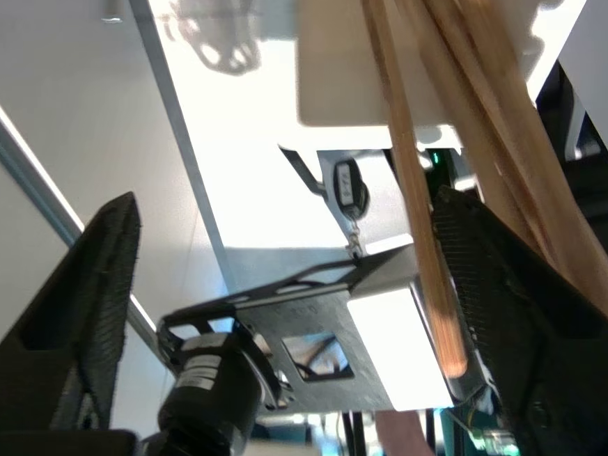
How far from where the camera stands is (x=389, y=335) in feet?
1.219

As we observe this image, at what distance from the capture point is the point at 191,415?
358 mm

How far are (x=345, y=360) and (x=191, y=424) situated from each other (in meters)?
0.141

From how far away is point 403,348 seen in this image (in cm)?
37.8

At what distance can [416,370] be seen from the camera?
388 mm

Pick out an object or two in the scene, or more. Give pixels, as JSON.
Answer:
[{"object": "white cutlery tub", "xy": [341, 79]}]

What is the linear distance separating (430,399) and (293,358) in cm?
12.2

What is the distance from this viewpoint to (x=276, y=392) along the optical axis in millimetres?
415

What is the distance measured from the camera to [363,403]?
41.3 cm

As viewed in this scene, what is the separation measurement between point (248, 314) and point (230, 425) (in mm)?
92

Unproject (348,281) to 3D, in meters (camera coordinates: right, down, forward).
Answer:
(0.034, 0.043, 0.368)

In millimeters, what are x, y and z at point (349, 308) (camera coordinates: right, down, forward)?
(35, 64, 366)

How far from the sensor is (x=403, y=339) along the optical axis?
0.372 meters

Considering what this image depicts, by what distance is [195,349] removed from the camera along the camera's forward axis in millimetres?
414

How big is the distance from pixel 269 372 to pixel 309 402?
47 mm
